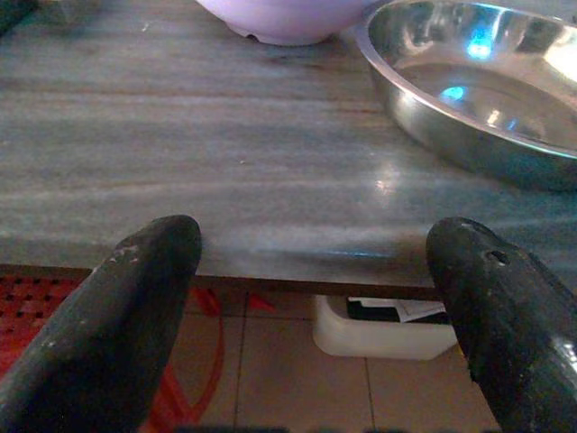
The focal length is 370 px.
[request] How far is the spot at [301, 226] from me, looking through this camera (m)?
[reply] The camera is 0.113m from the spot at [301, 226].
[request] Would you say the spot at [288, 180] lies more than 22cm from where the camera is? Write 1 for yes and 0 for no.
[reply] 0
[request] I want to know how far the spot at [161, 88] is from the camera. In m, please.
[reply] The depth is 0.164m.
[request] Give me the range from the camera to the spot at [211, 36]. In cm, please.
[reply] Roughly 20.0cm.
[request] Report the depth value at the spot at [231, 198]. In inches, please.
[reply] Approximately 4.6in.
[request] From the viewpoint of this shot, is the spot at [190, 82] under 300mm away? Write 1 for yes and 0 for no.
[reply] 1
